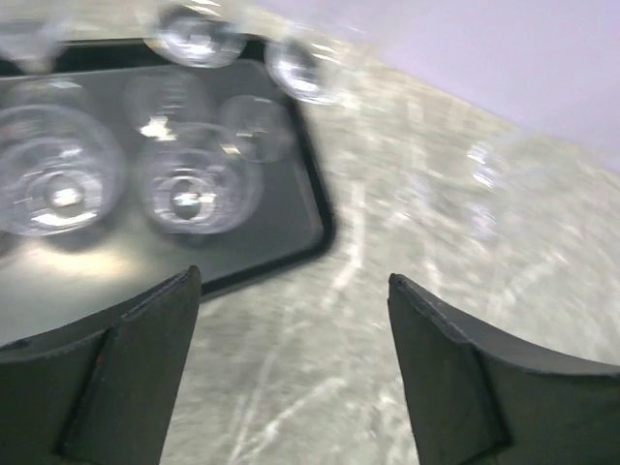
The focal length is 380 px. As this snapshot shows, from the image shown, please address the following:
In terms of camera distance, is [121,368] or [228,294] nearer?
[121,368]

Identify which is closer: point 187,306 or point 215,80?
point 187,306

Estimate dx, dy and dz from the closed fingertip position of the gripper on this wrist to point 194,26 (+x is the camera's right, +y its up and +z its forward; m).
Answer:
(-0.069, 0.154, 0.096)

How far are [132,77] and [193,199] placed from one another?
0.126m

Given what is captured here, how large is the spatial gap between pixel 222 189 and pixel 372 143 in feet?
0.649

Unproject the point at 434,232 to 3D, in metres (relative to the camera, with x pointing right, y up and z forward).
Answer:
(0.163, 0.004, 0.491)

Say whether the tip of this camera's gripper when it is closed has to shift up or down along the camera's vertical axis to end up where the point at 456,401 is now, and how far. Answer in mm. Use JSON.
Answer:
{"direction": "down", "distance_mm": 18}

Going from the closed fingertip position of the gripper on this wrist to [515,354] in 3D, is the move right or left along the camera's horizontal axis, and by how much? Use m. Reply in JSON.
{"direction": "right", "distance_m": 0.046}

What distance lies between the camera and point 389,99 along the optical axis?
0.485 metres

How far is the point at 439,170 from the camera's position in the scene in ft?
1.668

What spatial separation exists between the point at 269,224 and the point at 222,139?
0.098m

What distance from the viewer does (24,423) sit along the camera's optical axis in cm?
6.1

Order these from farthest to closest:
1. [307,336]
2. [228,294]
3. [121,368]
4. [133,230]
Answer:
1. [307,336]
2. [228,294]
3. [133,230]
4. [121,368]

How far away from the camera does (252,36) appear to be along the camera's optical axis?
1.264ft

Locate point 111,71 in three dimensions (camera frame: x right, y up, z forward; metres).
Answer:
(-0.179, 0.149, 0.342)

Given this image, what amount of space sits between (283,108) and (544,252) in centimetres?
46.5

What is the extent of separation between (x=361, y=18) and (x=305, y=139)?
0.156m

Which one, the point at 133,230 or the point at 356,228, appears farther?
the point at 356,228

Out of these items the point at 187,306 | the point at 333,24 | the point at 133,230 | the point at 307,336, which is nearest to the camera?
the point at 187,306

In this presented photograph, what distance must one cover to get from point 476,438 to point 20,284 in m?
0.340

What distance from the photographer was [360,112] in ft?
1.516

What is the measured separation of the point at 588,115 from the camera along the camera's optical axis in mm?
557

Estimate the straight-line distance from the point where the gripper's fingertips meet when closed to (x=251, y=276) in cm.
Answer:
23.2

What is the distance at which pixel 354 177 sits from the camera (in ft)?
1.463

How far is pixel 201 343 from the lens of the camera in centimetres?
34.8

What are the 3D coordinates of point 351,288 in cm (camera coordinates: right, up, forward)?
(4.8, -6.0, 42.6)

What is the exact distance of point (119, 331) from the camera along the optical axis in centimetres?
8.8
